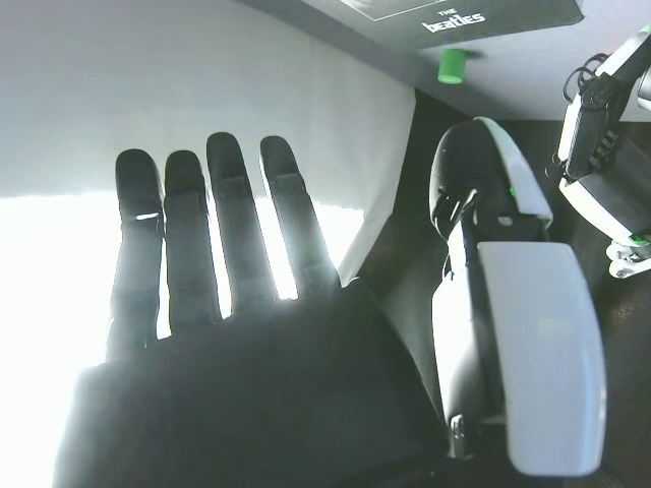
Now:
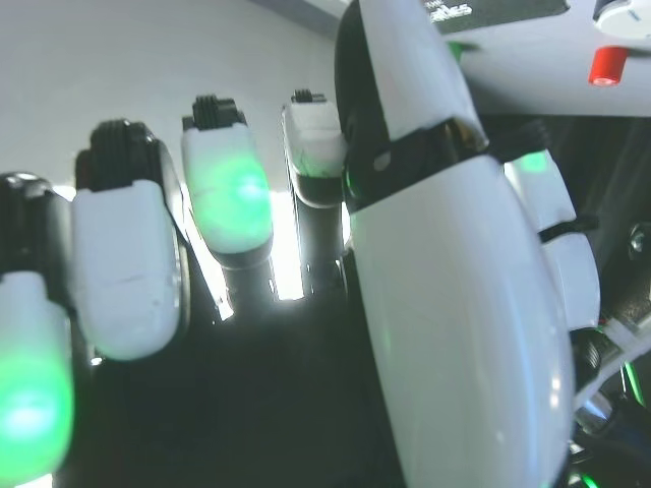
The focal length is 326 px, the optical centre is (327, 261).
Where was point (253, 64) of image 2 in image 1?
[257, 71]
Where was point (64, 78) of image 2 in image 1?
[63, 86]
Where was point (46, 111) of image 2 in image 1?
[43, 120]
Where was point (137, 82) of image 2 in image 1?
[139, 90]
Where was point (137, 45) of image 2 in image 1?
[139, 51]
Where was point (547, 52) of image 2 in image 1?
[552, 59]
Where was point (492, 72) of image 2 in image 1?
[495, 79]
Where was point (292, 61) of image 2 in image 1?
[296, 68]
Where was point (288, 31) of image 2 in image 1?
[292, 37]
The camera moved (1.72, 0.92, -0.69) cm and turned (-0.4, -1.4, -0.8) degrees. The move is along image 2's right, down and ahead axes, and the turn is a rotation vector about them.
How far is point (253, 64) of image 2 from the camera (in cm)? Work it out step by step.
In image 1: (257, 71)
Lens distortion: small
Corrected for the turn = (257, 71) rotated by (0.4, 1.4, 0.8) degrees = (268, 68)
Shift in x = 268 - 253 = 15 px
Pixels from centre = 268 - 327 = -59 px
Depth = (focal length · move right - pixels from centre · move ahead) / shift = (326 · 1.72 - (-59) · (-0.69)) / 15 = (560.72 - 40.71) / 15 = 520.01 / 15 = 34.7 cm
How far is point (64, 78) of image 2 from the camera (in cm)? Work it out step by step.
In image 1: (63, 86)
Lens distortion: too large to triangulate
Estimated depth ≈ 27.1 cm
